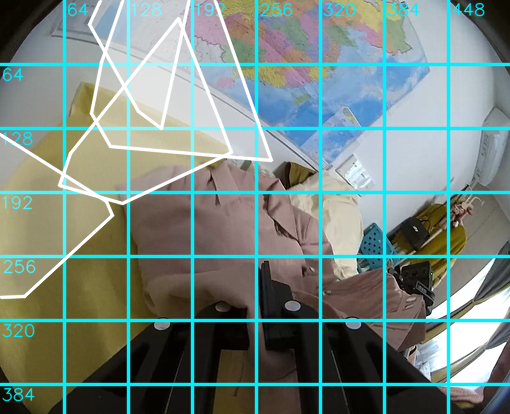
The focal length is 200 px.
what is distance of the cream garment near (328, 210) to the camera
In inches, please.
The camera is 20.7 inches from the cream garment near (328, 210).
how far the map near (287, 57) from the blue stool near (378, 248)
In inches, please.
About 37.5 inches, straight-line.
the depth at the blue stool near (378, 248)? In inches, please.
The camera is 34.6 inches from the blue stool near (378, 248).
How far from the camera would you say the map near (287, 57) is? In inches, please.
12.7 inches, roughly.
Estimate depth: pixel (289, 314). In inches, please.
It's 3.0 inches away.
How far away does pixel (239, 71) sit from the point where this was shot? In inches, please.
13.2 inches or so.
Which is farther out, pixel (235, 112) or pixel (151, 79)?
That's pixel (235, 112).
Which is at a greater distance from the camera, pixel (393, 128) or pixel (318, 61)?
Pixel (393, 128), I'd say.
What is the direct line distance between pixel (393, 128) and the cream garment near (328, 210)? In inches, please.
Just about 15.2 inches.
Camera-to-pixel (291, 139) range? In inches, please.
Roughly 19.1 inches from the viewpoint.
